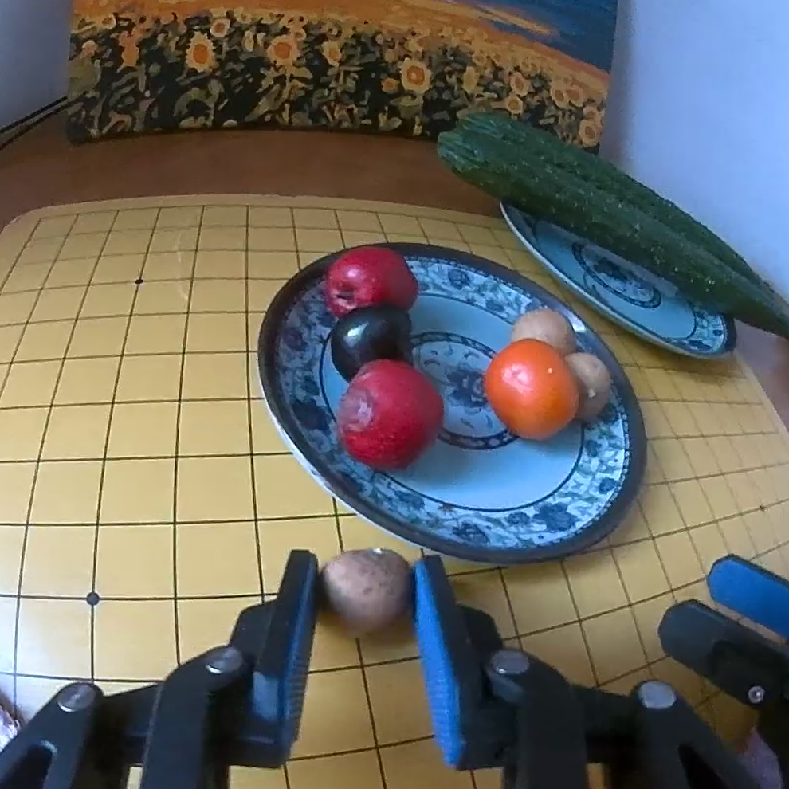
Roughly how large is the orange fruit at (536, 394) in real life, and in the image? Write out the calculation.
True size ≈ 3.3 cm
Edges: (502, 349), (562, 429)
Apparent size = √((562 - 502)² + (429 - 349)²) = 100 px
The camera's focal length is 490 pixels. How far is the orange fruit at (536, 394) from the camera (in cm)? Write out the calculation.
Distance = focal length × true size / apparent size = 490 × 3.3 / 100 = 16.2 cm
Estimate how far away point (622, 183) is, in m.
0.25
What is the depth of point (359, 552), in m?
0.12
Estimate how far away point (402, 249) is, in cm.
20.4
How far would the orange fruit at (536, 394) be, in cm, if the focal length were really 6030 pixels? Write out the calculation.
Distance = focal length × true size / apparent size = 6030 × 3.3 / 100 = 199.0 cm
